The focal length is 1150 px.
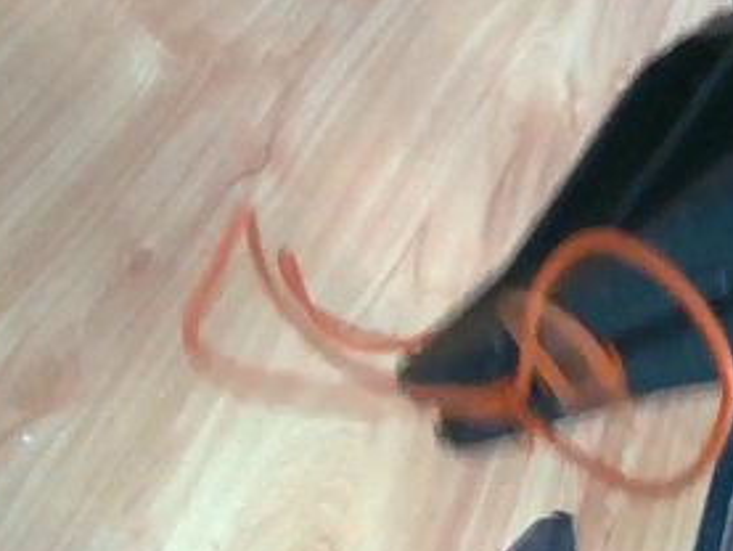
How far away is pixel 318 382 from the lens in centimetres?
39.1

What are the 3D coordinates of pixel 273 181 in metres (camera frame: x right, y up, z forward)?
(-0.028, 0.030, 0.405)

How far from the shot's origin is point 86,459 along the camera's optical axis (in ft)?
1.095

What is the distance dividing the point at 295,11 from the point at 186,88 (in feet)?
0.201

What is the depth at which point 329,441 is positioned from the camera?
15.16 inches

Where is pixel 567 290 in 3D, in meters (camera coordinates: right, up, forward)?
(0.030, -0.002, 0.174)

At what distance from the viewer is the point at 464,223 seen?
18.07 inches

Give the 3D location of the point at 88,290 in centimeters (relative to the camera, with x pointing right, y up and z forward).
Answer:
(-7.4, -0.5, 35.2)

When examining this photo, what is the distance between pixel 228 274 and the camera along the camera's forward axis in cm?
38.3

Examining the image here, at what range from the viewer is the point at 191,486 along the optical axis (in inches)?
13.77

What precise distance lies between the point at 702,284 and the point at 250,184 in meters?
0.251

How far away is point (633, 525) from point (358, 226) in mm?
170

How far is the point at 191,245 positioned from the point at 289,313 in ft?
0.122

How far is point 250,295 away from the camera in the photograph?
38.5cm

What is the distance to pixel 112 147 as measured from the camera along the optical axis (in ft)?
1.221

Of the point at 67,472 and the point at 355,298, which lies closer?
the point at 67,472

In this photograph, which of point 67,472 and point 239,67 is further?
point 239,67

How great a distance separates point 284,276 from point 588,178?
8.13 inches

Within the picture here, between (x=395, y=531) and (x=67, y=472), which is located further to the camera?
(x=395, y=531)

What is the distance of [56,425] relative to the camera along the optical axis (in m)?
0.332
